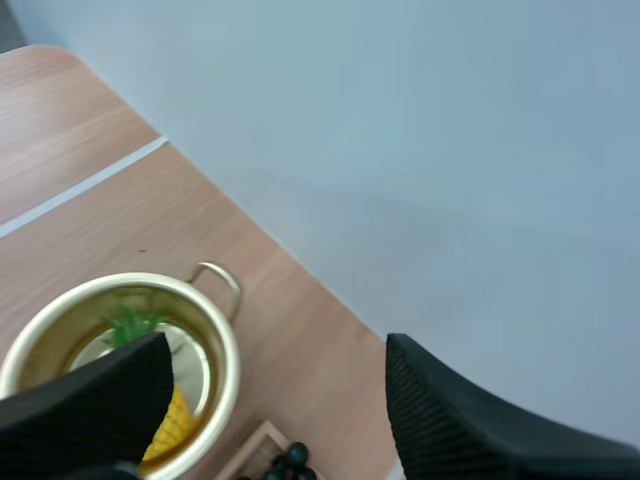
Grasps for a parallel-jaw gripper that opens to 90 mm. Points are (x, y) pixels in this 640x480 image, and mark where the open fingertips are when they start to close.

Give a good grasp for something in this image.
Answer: [[212, 284], [231, 262]]

